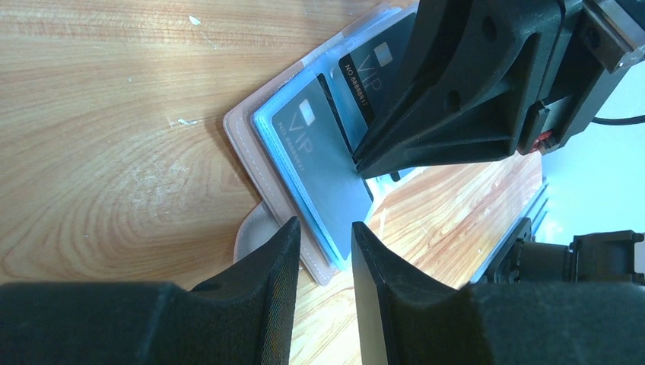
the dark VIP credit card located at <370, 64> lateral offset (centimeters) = right: 2
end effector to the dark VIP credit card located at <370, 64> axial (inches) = 3
